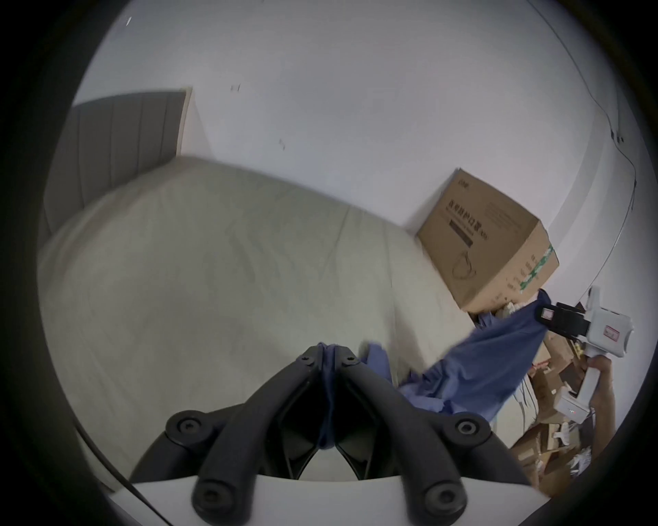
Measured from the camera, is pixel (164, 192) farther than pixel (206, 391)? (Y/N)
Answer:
Y
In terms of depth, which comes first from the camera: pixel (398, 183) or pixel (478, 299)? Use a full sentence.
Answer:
When pixel (398, 183) and pixel (478, 299) are compared by distance to the camera, the closer is pixel (478, 299).
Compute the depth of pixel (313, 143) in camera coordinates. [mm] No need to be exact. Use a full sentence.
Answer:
The camera sees pixel (313, 143) at a depth of 833mm.
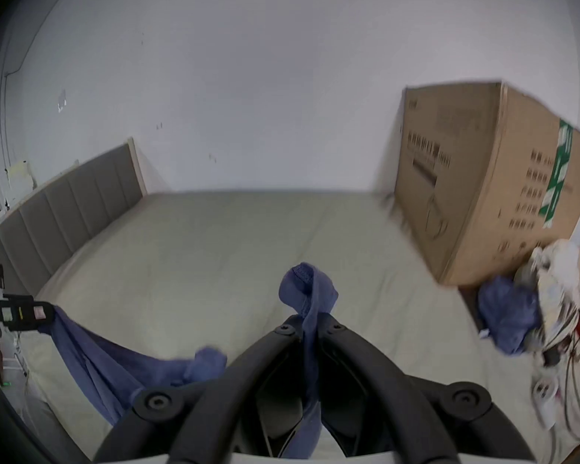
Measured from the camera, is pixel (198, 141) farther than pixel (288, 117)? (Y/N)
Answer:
Y
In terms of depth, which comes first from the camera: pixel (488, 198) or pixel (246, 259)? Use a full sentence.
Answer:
When pixel (488, 198) and pixel (246, 259) are compared by distance to the camera, the closer is pixel (488, 198).
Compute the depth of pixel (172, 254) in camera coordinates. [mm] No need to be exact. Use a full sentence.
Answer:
The camera sees pixel (172, 254) at a depth of 649mm.
